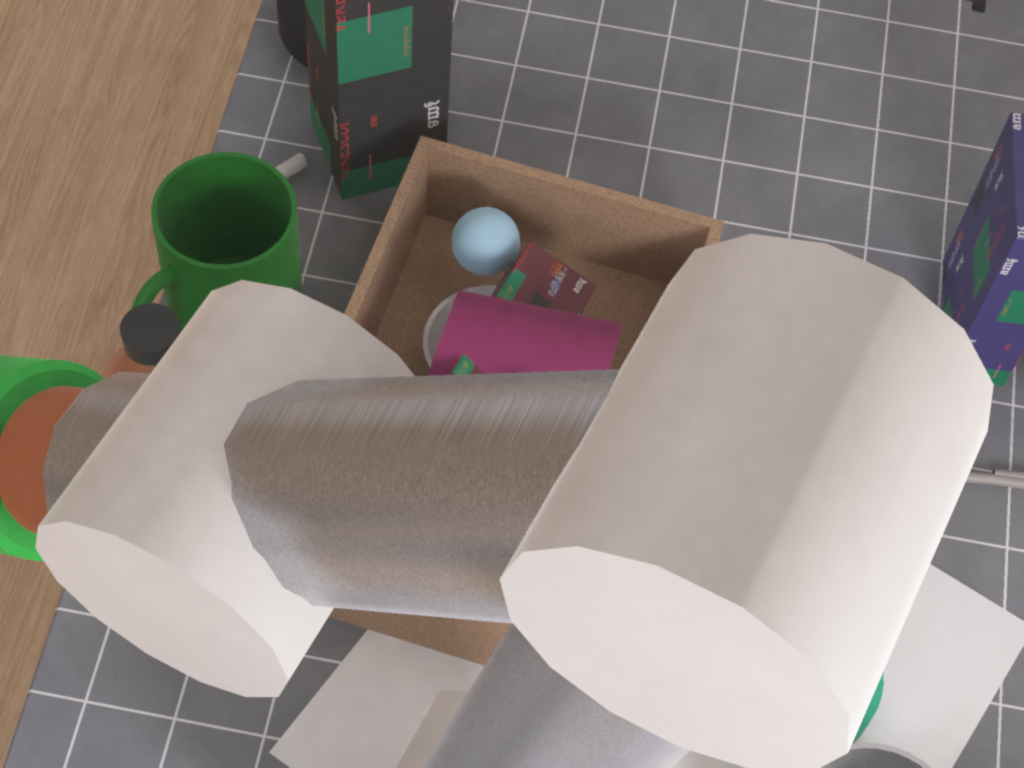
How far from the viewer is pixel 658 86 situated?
1.30 meters

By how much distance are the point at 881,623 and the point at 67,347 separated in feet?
5.40

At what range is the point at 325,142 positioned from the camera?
48.37 inches

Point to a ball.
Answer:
(485, 241)

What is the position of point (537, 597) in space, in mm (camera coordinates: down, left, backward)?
(59, -7, -503)

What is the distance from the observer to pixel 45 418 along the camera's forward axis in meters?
0.72

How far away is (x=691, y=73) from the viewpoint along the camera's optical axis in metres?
1.30

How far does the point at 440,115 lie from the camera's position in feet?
3.90

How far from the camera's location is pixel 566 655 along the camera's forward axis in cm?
52.5

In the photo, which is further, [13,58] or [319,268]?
[13,58]

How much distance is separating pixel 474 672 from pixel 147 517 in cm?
47.9

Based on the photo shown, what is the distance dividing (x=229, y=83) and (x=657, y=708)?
179.8 centimetres

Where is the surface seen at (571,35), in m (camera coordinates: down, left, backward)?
(-0.251, -0.043, -1.316)

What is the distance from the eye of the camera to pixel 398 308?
1182 millimetres

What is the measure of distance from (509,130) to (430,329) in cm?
19.0

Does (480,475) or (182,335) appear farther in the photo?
(182,335)

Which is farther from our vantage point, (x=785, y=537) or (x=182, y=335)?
(x=182, y=335)

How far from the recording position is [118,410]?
67.6cm
